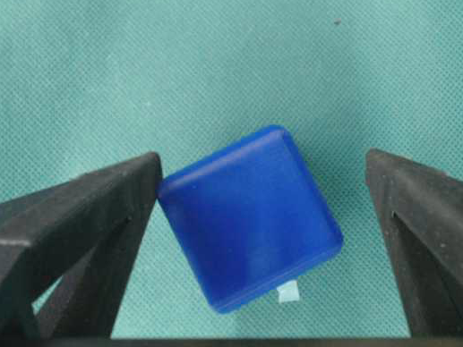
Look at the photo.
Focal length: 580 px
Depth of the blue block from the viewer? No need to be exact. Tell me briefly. Close to 6 in.
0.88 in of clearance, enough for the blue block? no
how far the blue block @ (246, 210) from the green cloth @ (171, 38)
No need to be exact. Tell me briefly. About 3 in, straight-line.
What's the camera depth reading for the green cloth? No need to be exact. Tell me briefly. It's 8 in away.
